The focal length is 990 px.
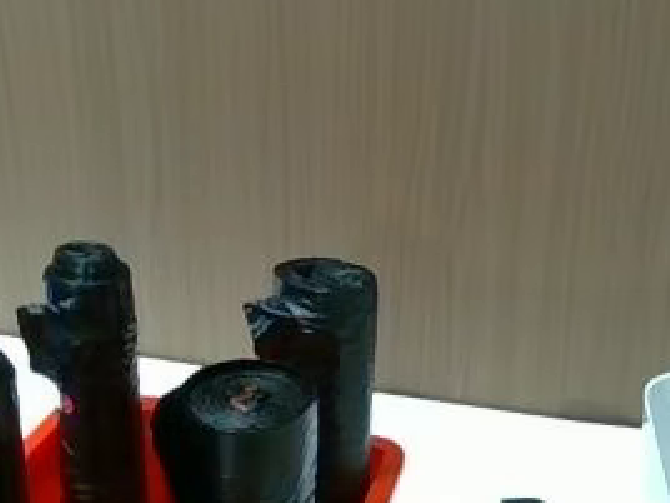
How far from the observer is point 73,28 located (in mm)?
620

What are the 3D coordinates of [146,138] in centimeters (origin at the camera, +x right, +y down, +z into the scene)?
(-12.3, -7.3, 63.5)

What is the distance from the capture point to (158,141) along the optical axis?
0.63 metres

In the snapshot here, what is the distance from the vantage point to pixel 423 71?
57.1cm

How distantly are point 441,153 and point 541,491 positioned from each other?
0.657 ft

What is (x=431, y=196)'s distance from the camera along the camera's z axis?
0.60 meters

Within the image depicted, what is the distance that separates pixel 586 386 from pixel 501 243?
105 mm

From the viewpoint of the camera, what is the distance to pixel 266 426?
30.9 centimetres

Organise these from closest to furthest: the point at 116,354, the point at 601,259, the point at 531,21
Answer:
the point at 116,354 < the point at 531,21 < the point at 601,259

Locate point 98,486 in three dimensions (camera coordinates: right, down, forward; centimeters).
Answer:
(-11.4, 11.3, 46.9)

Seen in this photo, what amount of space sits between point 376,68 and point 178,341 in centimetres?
24.2

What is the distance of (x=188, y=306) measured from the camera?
2.208 ft

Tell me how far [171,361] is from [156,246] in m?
0.09

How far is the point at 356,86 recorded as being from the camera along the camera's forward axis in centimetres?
58.5

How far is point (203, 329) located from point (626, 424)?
0.28 m

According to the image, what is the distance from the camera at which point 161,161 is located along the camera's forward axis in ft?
2.09

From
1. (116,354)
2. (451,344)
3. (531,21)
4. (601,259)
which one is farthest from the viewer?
(451,344)

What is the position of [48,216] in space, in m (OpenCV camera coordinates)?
(-0.200, -0.025, 0.677)

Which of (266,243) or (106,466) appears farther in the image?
(266,243)

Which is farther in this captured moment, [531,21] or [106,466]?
[531,21]

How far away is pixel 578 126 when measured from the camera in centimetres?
55.8

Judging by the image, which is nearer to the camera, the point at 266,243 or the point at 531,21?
the point at 531,21

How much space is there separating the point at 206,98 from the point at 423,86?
137 mm
